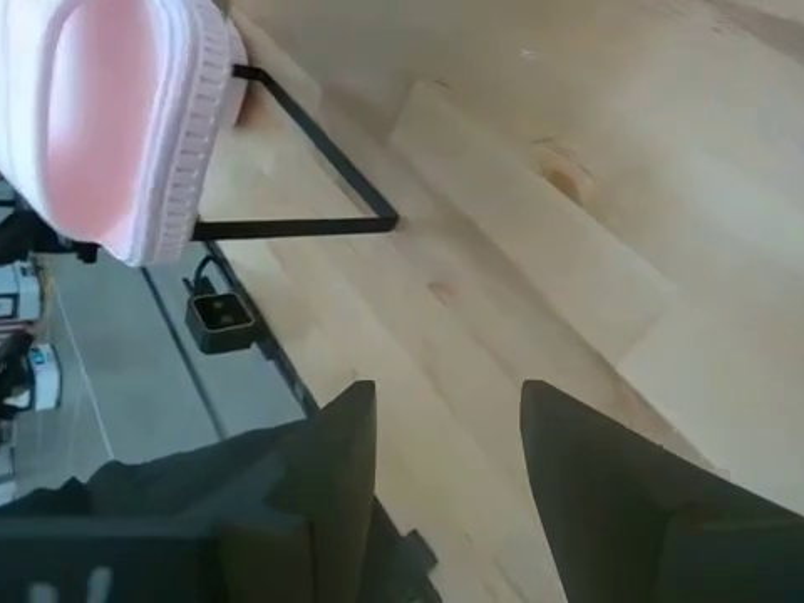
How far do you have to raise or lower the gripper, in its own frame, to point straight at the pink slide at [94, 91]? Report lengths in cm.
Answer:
Go 5.9 centimetres up.
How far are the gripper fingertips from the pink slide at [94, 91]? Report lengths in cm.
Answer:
Estimated at 13.7 centimetres.
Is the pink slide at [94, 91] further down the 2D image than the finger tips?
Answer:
No.
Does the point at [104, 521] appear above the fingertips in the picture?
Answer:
No.
